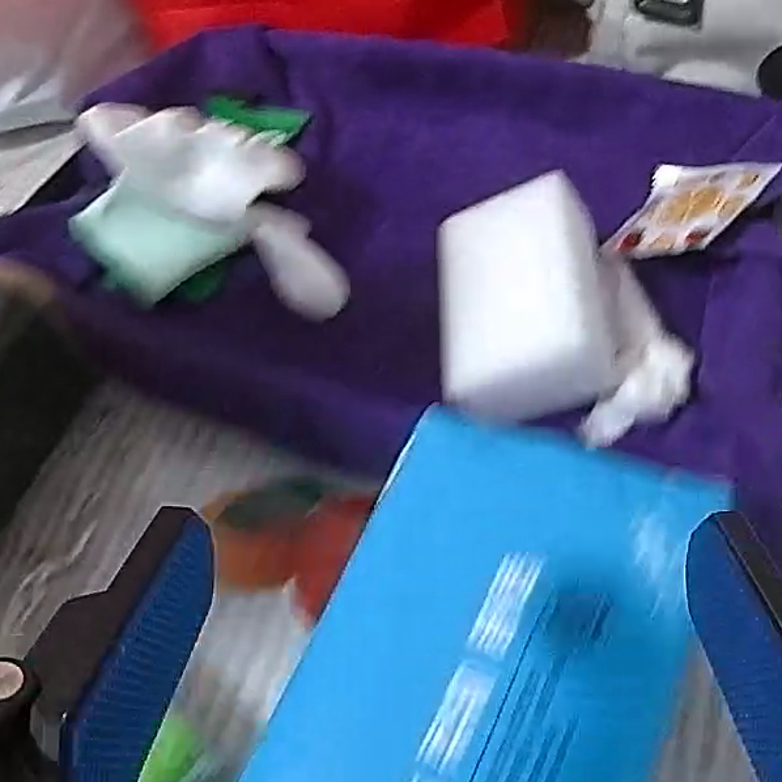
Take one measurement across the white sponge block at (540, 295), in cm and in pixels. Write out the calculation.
Actual size ≈ 5.6 cm
Opposite edges: (441, 311), (603, 286)
Apparent size = √((603 - 441)² + (311 - 286)²) = 164 px
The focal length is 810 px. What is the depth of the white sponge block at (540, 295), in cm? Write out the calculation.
Distance = focal length × actual size / apparent size = 810 × 5.6 / 164 = 27.7 cm
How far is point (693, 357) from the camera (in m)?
0.264
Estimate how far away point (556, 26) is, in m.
0.449
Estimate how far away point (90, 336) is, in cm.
29.0
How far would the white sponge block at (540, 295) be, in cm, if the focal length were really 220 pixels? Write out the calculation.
Distance = focal length × actual size / apparent size = 220 × 5.6 / 164 = 7.5 cm
